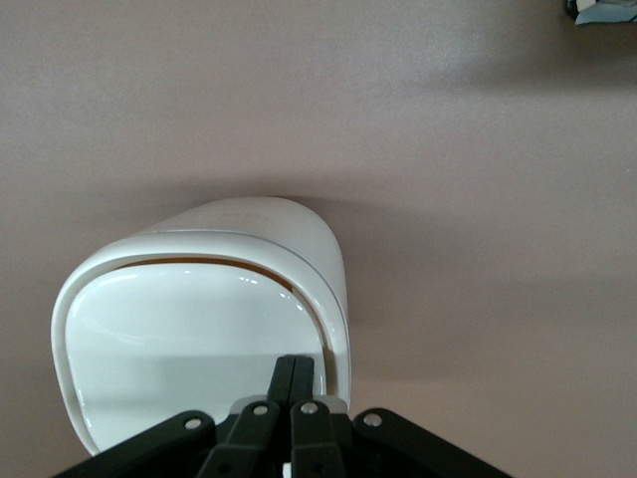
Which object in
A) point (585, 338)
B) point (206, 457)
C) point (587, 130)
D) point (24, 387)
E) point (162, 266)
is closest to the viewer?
point (206, 457)

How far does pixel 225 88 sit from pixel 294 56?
0.166ft

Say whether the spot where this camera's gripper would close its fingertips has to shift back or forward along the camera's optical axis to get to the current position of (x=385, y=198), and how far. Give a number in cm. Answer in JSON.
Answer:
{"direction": "forward", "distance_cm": 11.6}

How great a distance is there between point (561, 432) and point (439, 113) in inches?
11.01

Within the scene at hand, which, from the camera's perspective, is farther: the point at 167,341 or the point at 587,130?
the point at 587,130

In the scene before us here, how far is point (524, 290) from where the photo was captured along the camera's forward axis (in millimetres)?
282

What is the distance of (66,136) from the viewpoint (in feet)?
0.898

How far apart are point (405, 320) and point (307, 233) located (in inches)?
5.26

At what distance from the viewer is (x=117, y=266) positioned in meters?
0.149

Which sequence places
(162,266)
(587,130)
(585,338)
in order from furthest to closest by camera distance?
(585,338) → (587,130) → (162,266)

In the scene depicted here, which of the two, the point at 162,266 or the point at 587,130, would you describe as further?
the point at 587,130

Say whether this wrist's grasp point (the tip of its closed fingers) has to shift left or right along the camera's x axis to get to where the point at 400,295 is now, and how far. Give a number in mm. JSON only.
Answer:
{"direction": "right", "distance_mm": 68}

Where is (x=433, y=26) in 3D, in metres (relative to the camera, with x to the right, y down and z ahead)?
(0.069, -0.133, 0.237)

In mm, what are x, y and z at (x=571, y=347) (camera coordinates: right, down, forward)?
(192, 83, 293)

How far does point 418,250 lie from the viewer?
28.0 centimetres

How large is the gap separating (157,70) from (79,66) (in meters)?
0.055

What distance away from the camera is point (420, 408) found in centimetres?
31.8

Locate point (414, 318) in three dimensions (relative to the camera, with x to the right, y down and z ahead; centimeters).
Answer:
(7.0, 6.0, 29.5)

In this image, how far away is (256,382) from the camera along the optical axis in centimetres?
15.7

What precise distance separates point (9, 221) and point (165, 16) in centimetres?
19.9

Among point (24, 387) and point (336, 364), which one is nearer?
point (336, 364)

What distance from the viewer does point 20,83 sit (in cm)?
26.5

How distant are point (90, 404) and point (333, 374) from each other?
11.2 centimetres

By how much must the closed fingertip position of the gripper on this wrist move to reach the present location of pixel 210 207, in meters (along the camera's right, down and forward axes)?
(-0.061, -0.073, 0.085)

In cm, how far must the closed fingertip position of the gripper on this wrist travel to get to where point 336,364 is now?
1.6

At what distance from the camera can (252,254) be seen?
5.79 inches

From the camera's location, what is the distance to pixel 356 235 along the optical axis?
280mm
